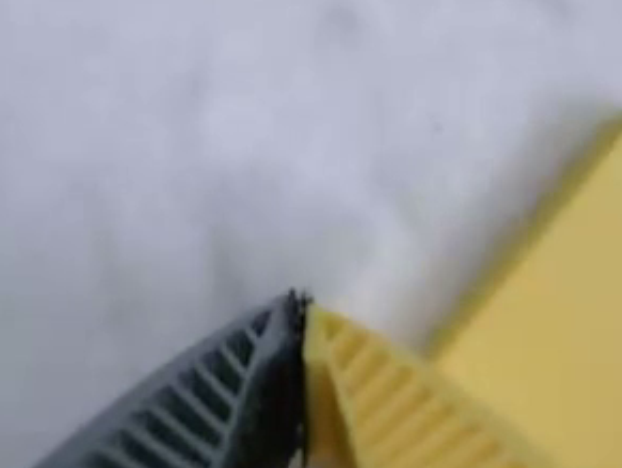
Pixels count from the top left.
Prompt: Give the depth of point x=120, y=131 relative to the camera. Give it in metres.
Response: 0.12 m.

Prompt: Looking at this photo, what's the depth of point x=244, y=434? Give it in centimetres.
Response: 10 cm.

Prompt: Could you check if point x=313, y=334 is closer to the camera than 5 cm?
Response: No.

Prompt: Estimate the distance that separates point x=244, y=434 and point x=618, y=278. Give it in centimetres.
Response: 5 cm.

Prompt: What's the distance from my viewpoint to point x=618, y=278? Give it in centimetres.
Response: 12 cm.

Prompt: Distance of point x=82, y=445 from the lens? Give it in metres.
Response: 0.10 m.

